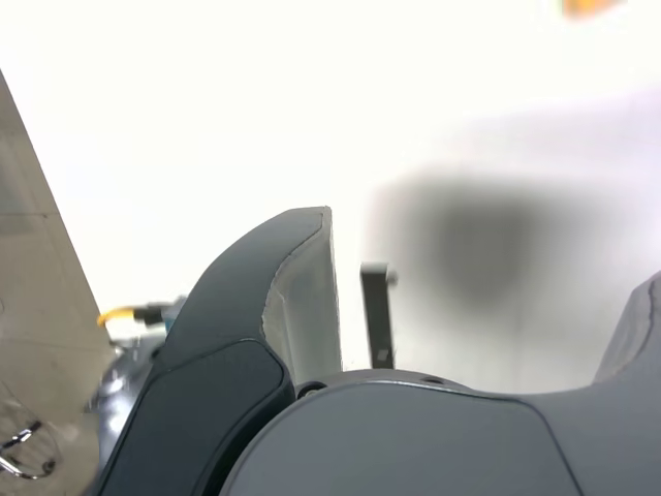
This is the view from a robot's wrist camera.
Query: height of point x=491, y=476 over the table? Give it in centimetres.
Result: 23 cm
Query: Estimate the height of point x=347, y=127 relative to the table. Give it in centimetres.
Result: 0 cm
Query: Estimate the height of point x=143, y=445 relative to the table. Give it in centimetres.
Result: 23 cm
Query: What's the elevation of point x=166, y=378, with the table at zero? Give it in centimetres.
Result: 22 cm
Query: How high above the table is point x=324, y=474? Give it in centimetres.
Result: 23 cm
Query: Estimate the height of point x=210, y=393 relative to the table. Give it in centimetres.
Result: 22 cm
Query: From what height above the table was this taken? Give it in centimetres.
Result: 26 cm
